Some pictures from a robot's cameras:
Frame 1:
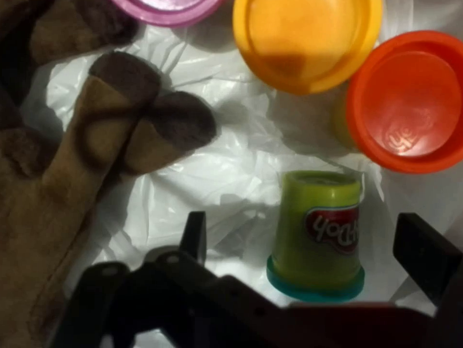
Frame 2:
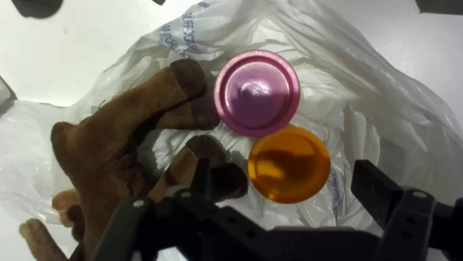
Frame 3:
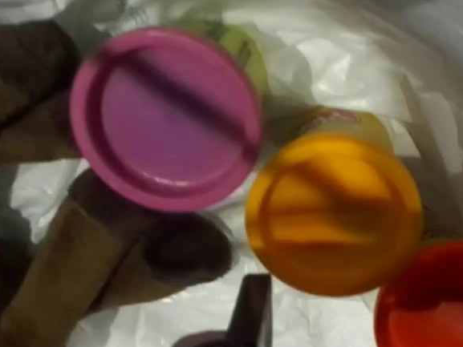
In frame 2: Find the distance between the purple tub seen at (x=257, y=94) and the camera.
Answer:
161 millimeters
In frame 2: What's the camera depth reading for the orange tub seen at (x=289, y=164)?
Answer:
175 millimeters
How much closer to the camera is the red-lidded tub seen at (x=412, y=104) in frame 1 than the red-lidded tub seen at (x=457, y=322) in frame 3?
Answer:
42 millimeters
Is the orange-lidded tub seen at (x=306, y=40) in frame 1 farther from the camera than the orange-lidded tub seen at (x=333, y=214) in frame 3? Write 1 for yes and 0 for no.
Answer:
0
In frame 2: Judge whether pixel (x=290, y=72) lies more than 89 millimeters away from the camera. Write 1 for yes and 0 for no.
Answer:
1
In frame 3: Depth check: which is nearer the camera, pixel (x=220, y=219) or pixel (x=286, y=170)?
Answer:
pixel (x=286, y=170)
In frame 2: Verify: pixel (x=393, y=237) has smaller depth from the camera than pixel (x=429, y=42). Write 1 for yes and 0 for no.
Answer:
1
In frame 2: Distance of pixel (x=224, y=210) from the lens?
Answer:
97 millimeters
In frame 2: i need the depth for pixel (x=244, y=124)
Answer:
165 millimeters
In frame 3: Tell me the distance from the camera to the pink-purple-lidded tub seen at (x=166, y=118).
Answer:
166 millimeters
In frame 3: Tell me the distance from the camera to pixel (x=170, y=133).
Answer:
167 millimeters
